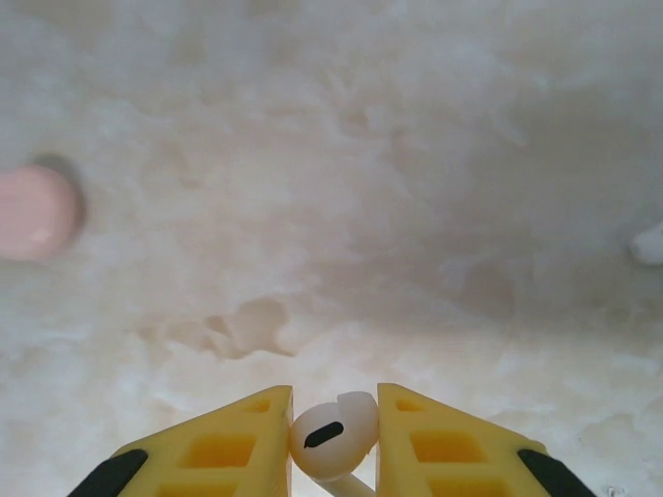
### How far is the spot at pixel (418,72) from me, looking through this camera?
7.3 in

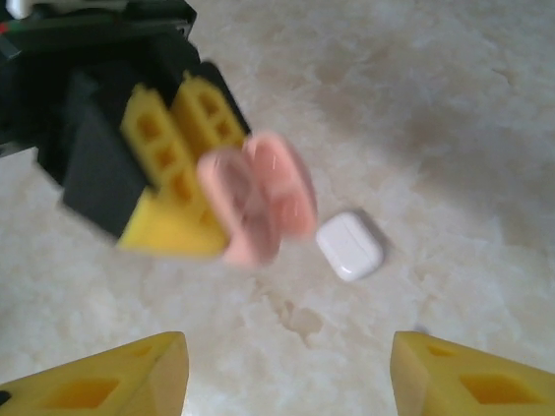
### How far is the spot at pixel (350,213) from me, looking through this camera?
13.7 in

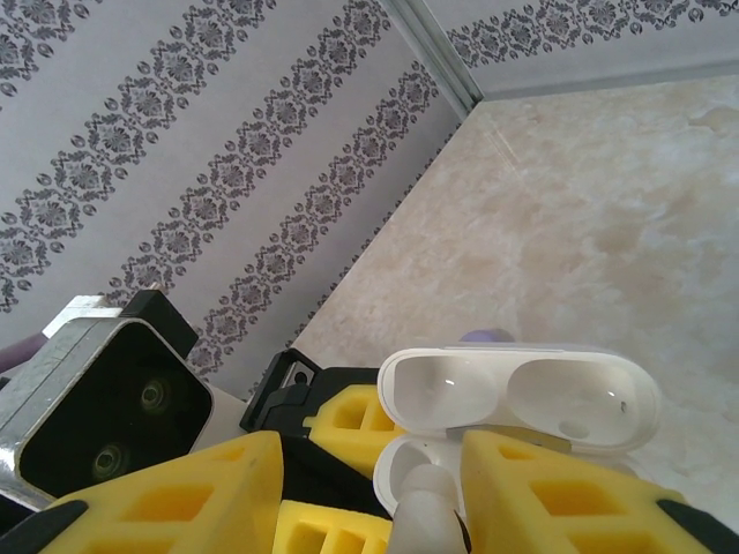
### How far is the spot at pixel (150,188) from me, looking through this camera?
23.3 in

